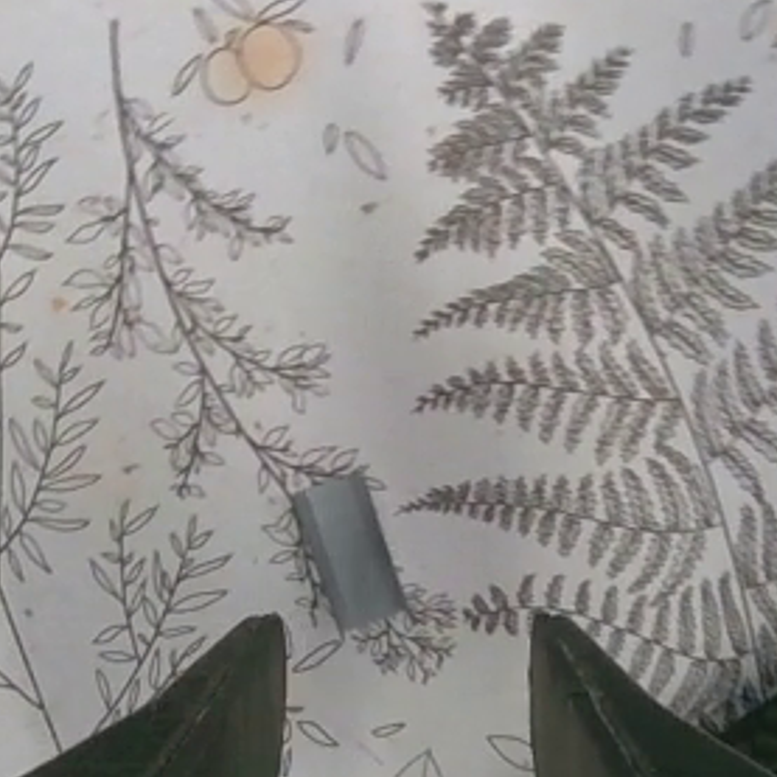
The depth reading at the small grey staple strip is 19.3cm.
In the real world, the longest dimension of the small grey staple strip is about 2.6cm.
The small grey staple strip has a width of 1.3cm.
